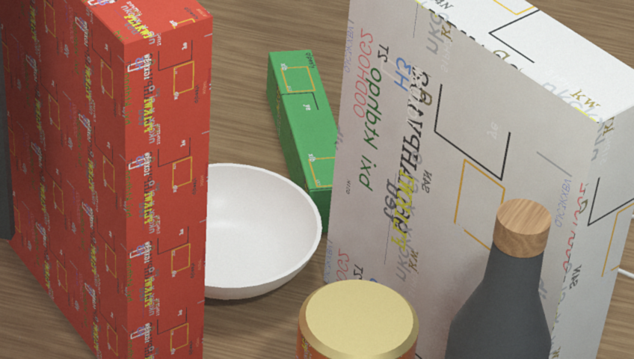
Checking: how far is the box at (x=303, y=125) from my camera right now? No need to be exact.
123 centimeters
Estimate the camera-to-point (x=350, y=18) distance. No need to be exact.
101 centimeters
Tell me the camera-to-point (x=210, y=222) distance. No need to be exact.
119 centimeters
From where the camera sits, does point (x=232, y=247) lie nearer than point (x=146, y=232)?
Nope
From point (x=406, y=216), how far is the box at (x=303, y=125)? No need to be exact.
21 centimeters
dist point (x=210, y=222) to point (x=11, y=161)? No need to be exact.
16 centimeters
